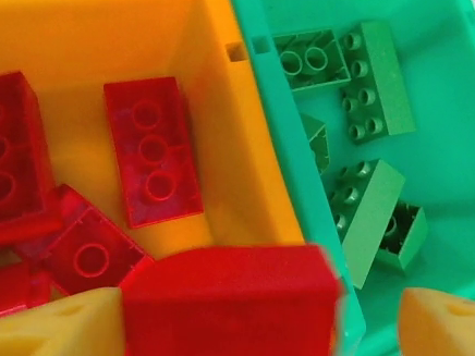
Prompt: Sweeping across the image from its left edge, which of the green lego @ (376, 105) or the red lego @ (146, 110) would the gripper draw level with first? Format: JSON
Response: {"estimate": "the red lego"}

Prompt: From the camera's view, which side of the red lego @ (146, 110) faces away from the green brick @ (407, 230), right or left, so a sideways reach there won't hit the green brick @ (407, 230)? Format: JSON
Response: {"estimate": "left"}

Prompt: If I crop the image to keep only what lies left of the gripper, will the green brick @ (407, 230) still be in the crop? Format: JSON
Response: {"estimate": "no"}

Prompt: If the gripper's shell got scuffed by the green lego @ (376, 105), which side, left or right in the camera's view, would the scuff most likely be on? Format: JSON
Response: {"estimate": "right"}

